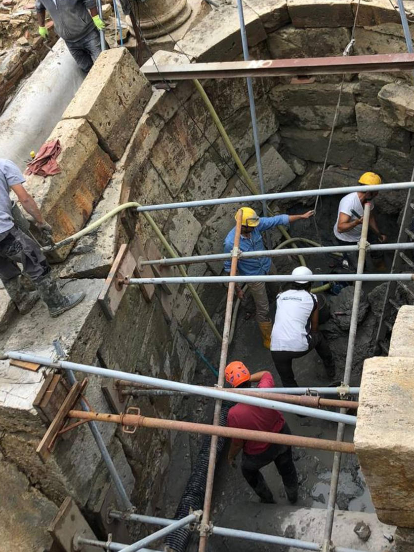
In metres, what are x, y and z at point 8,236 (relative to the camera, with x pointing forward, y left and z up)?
(4.21, 1.33, 0.27)

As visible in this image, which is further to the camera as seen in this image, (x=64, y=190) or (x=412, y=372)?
(x=64, y=190)

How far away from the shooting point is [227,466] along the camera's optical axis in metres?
5.82

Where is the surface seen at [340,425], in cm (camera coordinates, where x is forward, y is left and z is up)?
(397, -87, -98)

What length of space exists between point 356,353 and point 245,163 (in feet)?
8.96

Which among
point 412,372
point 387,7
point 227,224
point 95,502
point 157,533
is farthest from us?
point 227,224

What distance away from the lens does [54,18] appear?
21.2 feet

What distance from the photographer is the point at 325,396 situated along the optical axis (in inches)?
256

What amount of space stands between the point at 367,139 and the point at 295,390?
4165 mm

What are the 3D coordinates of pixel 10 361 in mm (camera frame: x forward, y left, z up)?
(4291, 1335, -581)

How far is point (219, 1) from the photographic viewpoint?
23.1 feet

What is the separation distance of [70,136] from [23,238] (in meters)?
1.30

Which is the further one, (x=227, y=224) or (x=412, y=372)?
(x=227, y=224)

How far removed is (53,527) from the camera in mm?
4259

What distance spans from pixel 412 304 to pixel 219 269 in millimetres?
2241

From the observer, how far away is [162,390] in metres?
5.31

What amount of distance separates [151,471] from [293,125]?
461cm

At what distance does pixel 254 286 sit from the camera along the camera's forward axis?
21.8 feet

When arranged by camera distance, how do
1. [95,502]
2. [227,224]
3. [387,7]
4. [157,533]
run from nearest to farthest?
1. [157,533]
2. [95,502]
3. [387,7]
4. [227,224]

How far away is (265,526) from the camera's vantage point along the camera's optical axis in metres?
4.87

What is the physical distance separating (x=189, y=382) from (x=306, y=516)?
202cm

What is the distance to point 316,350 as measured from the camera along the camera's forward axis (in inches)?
252
